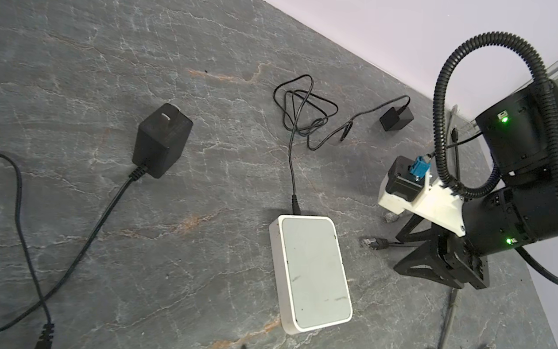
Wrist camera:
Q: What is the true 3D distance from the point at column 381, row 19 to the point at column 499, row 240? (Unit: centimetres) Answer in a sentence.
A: The distance is about 43.8 centimeters.
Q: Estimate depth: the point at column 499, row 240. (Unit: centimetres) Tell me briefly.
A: 25.4 centimeters from the camera.
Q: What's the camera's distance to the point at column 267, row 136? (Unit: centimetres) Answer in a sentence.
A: The depth is 36.9 centimeters.
